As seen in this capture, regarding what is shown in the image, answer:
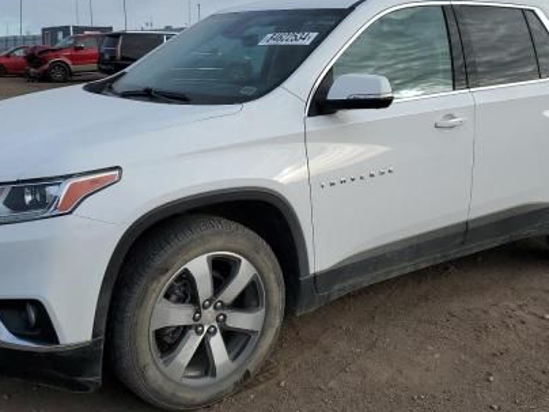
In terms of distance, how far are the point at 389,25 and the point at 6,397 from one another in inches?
101

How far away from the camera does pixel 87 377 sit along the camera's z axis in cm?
279

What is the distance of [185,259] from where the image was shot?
9.53 ft

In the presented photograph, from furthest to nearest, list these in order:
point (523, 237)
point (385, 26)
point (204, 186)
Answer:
1. point (523, 237)
2. point (385, 26)
3. point (204, 186)

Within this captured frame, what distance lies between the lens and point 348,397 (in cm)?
327

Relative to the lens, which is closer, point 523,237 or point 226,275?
point 226,275

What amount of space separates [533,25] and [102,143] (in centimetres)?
293

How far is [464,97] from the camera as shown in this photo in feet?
12.6

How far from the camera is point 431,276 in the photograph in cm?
480

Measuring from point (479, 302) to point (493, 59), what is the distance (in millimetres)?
1441

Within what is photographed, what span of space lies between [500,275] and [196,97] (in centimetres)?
260

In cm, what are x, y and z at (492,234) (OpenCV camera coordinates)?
(126, 16, 419)

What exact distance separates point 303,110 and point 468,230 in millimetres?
1359

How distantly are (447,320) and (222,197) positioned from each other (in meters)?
1.79

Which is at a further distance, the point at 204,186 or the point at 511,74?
the point at 511,74

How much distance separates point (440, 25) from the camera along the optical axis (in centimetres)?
391

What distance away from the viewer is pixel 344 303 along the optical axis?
4345 mm

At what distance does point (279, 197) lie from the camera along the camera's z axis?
312 cm

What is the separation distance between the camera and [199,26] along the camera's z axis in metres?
4.40

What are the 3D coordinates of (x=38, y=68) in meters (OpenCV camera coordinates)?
(-8.23, -4.79, 25.02)

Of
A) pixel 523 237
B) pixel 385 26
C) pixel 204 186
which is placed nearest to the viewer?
pixel 204 186

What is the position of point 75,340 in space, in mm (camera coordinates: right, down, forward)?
(-751, 507, 2719)
